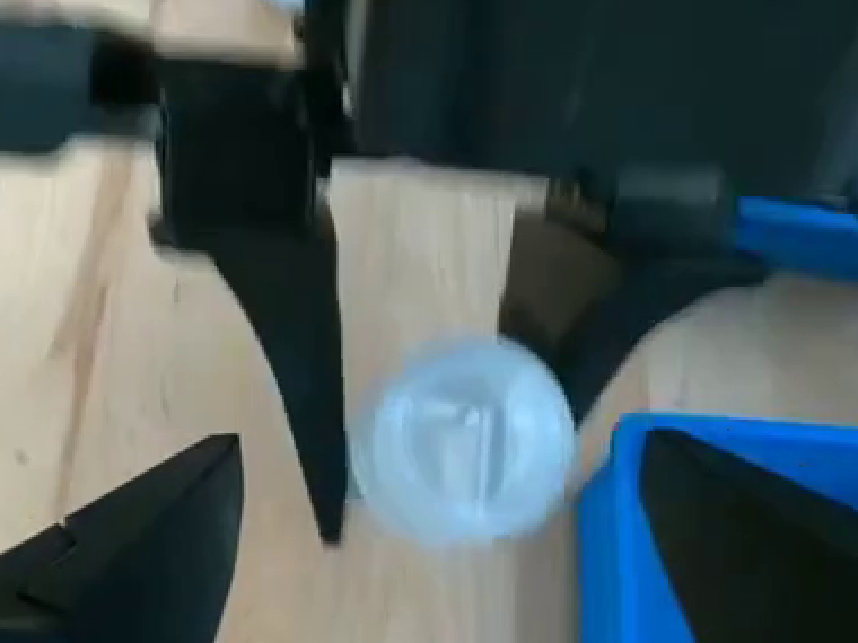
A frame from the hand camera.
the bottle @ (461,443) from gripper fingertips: 4 mm
